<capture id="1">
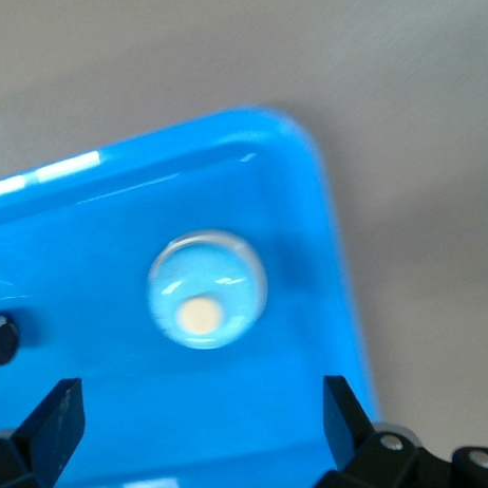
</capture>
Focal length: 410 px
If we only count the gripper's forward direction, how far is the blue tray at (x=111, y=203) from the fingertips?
3.1 inches
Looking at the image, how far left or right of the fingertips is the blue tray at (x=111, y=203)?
left by 2.2 inches
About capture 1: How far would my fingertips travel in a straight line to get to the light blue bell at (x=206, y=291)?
2.0 inches
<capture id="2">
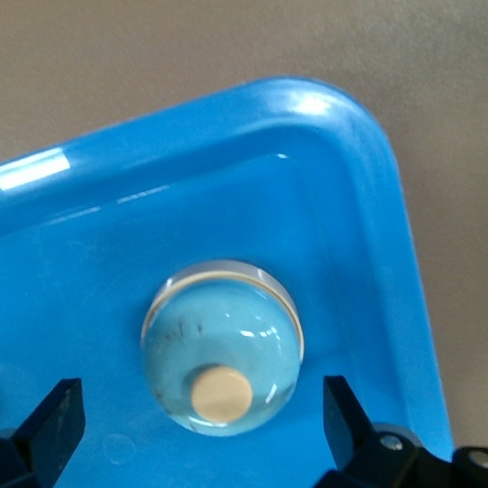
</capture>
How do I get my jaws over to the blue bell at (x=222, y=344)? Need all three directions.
right by 0.3 inches; up by 1.1 inches; back by 1.0 inches
